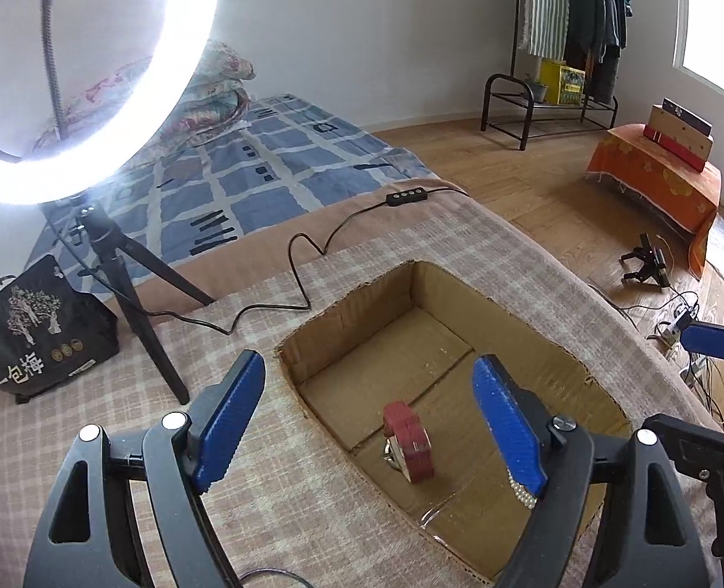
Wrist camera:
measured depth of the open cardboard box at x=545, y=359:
23.8 cm.
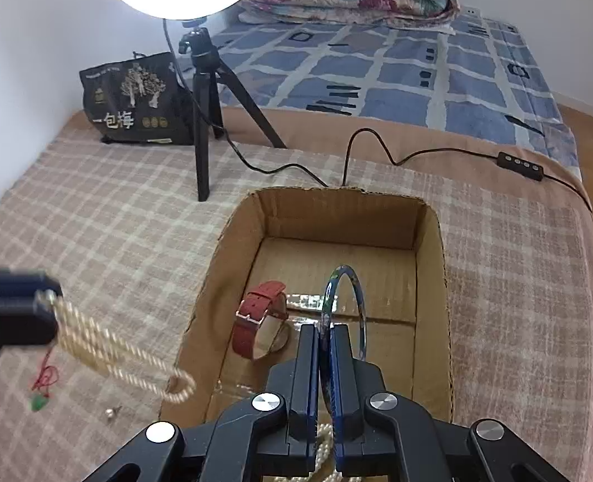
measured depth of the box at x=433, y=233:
26.2 cm.
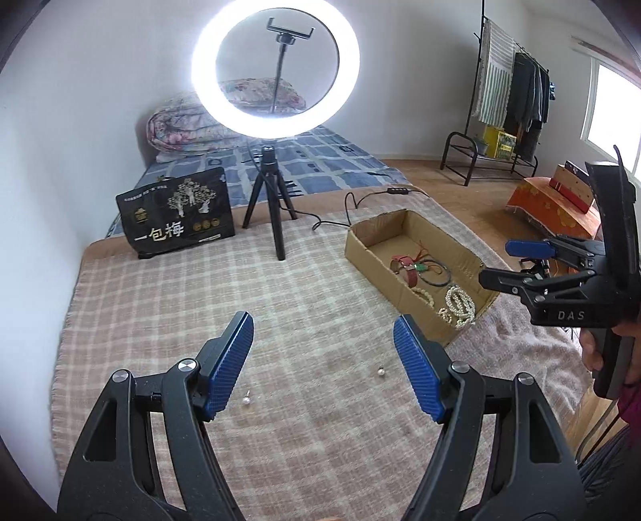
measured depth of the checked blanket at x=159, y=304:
34.3 cm.
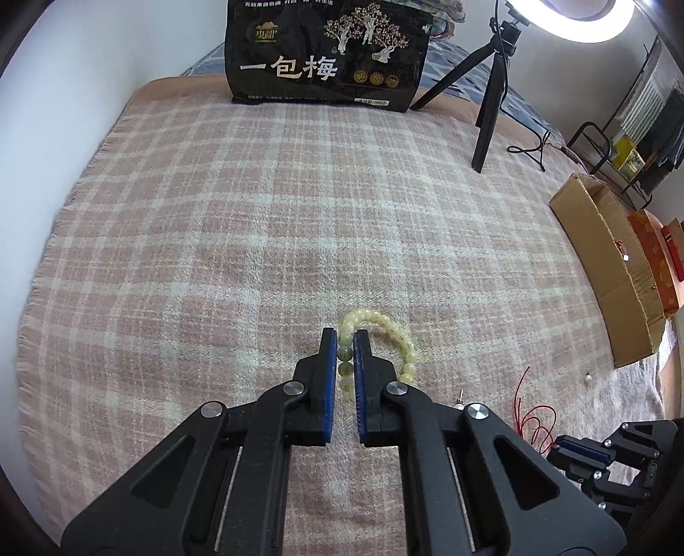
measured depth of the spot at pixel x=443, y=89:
28.1 cm.
